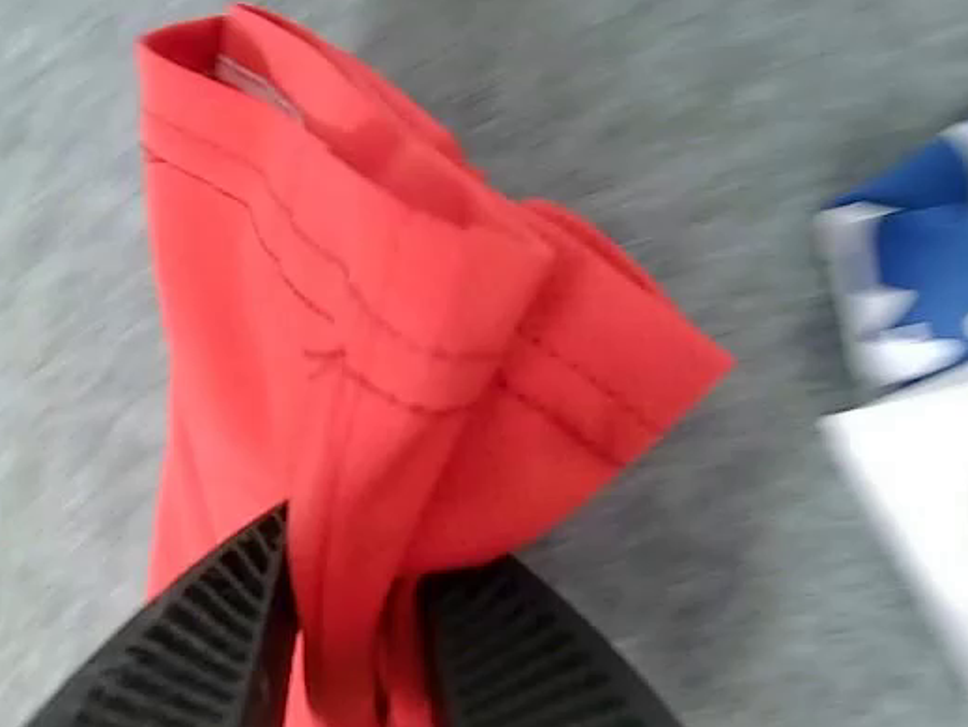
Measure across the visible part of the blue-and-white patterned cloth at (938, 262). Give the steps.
True span ≈ 4.4 cm
Edges: (912, 154), (962, 362)
Span in pixels = √((962 − 912)² + (362 − 154)²) = 214 px
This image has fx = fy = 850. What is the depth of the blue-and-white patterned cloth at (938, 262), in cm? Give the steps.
Distance from the camera = focal length × true span ÷ span in pixels = 850 × 4.4 ÷ 214 = 17.5 cm
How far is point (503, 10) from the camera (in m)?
0.20
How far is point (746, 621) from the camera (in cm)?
20.6
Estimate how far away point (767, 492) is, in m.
0.20
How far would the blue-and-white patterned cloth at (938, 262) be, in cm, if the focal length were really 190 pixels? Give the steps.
Distance from the camera = focal length × true span ÷ span in pixels = 190 × 4.4 ÷ 214 = 3.9 cm
